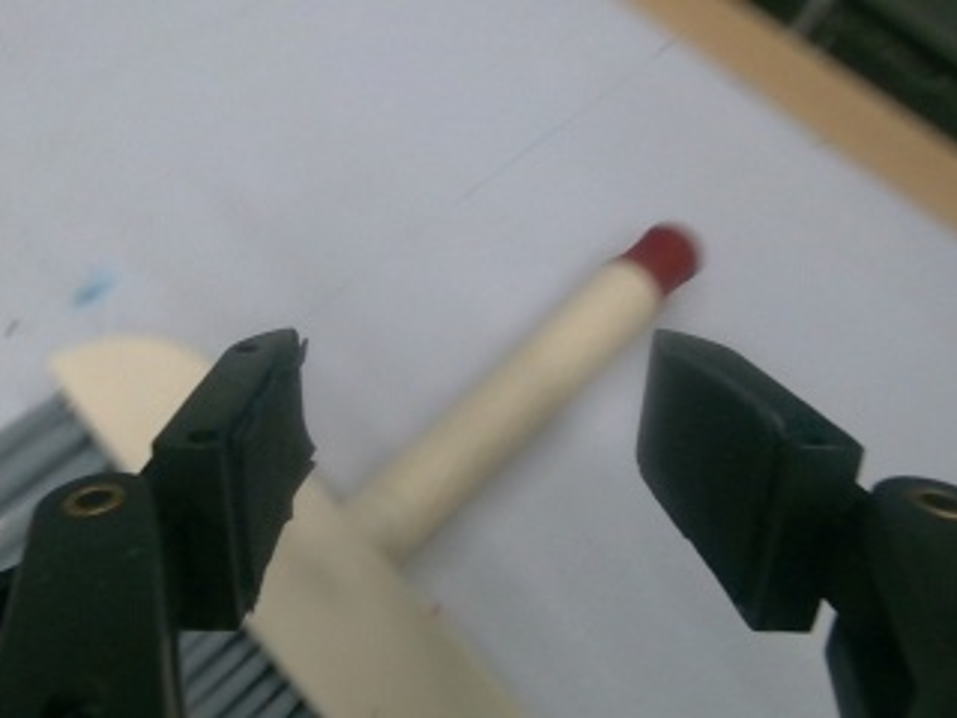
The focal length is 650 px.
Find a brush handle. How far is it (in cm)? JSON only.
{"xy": [405, 501], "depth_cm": 17.1}
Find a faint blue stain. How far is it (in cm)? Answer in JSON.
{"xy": [97, 285], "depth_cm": 18.8}
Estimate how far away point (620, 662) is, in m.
0.167
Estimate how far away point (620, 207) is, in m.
0.243
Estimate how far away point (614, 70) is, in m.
0.281
